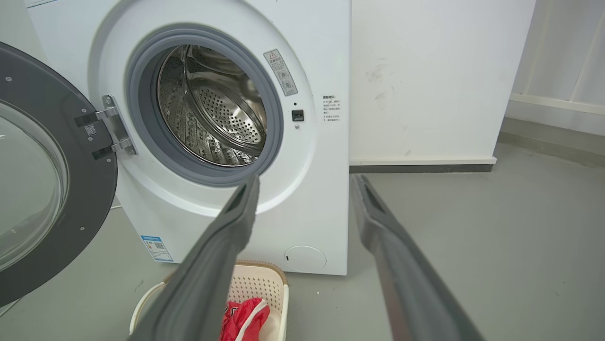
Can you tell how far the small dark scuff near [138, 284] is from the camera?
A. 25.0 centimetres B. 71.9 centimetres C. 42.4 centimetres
B
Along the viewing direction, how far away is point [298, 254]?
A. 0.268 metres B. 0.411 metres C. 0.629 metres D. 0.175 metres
C
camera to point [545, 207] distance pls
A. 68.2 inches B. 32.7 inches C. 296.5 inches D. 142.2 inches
B
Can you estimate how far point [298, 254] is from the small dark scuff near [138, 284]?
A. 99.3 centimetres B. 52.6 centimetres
B
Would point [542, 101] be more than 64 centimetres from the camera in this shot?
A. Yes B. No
A
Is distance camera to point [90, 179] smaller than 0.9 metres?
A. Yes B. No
A
